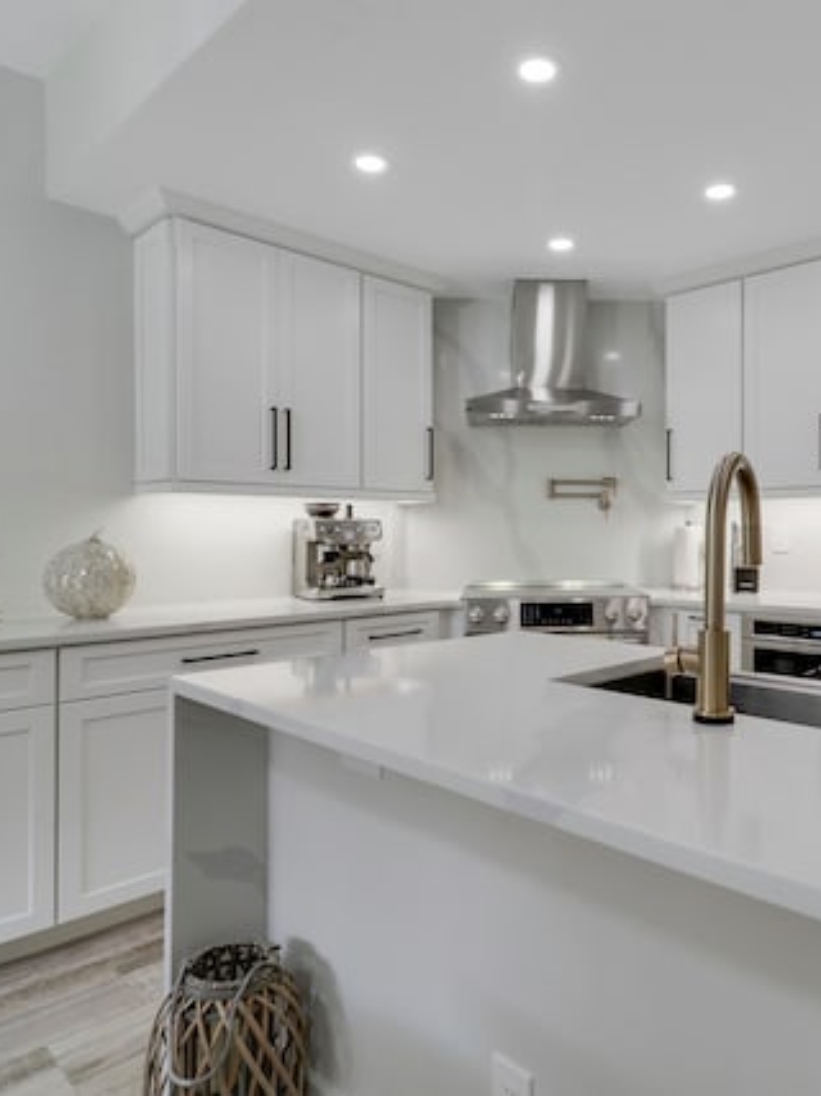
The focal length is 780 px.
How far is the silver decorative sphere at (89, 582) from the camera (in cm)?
257.0
